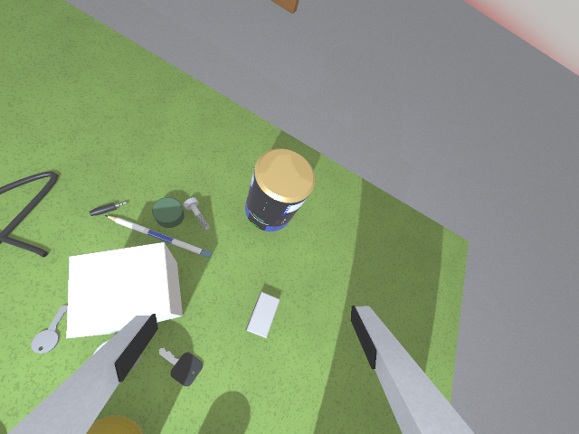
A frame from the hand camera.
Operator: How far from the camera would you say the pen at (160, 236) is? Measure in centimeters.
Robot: Around 32.6 centimeters
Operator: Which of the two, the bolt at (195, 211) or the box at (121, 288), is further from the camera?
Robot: The bolt
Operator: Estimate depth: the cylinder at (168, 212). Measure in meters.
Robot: Around 0.325 meters
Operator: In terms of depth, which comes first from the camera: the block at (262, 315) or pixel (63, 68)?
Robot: The block at (262, 315)
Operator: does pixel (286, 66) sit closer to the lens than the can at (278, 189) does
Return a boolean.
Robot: False
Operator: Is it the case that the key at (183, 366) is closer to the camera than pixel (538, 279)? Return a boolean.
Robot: True
